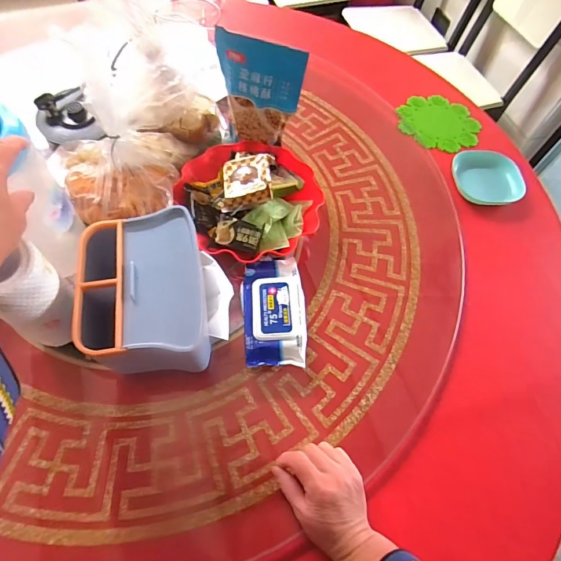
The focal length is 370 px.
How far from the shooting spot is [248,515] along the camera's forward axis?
631 mm

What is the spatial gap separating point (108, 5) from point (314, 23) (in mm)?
692

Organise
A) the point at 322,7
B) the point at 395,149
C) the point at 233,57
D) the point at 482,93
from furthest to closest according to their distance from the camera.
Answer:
the point at 322,7, the point at 482,93, the point at 395,149, the point at 233,57

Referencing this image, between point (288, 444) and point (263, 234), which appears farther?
point (263, 234)

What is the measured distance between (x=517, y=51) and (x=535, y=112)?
23.6 centimetres

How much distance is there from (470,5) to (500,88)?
1.205 feet

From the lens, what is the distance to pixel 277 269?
0.565m

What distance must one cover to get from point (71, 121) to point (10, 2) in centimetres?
159.7

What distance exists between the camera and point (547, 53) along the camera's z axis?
1290 mm

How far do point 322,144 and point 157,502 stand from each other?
0.670 metres

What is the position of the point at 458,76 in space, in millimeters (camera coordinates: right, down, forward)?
(753, -860, 1550)

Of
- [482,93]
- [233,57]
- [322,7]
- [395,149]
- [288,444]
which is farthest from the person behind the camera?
[322,7]

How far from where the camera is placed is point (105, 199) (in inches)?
22.06

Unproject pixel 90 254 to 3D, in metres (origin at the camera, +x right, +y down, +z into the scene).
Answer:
(-0.245, -0.034, 0.473)

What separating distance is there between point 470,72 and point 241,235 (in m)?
1.536

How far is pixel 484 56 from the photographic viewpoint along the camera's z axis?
5.132 ft

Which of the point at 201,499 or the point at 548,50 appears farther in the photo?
the point at 548,50

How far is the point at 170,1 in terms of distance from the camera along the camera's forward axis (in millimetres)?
992

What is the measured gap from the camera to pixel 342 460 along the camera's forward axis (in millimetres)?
446

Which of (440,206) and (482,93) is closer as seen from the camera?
(440,206)

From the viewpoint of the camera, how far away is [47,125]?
27.66 inches

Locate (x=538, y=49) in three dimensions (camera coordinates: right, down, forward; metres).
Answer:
(0.905, -0.810, 1.287)

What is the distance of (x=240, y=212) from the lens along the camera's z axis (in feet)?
1.964
